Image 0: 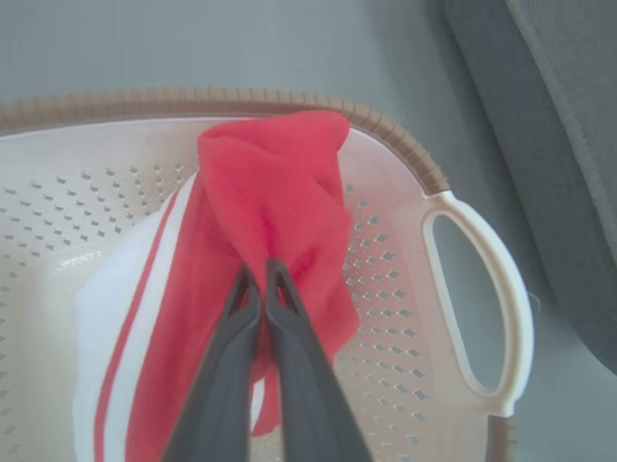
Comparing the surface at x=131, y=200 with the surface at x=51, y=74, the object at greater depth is the surface at x=51, y=74.
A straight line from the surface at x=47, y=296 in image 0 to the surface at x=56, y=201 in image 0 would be 4 inches long.
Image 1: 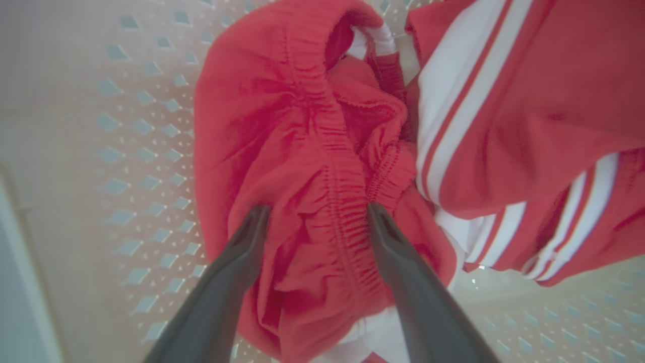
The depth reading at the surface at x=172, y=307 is 5 inches.
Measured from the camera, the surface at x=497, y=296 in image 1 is 7 inches away.
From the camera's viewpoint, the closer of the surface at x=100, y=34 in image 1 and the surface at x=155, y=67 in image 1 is the surface at x=100, y=34 in image 1.
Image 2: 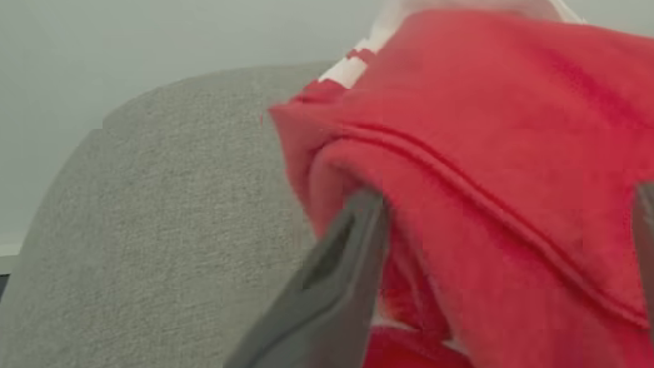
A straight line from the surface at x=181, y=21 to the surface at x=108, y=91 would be 4 inches long.
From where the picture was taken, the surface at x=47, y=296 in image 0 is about 9 inches away.
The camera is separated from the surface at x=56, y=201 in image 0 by 7 inches.
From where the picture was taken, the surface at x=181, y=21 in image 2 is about 20 inches away.
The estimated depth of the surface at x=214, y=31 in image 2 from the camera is 20 inches.
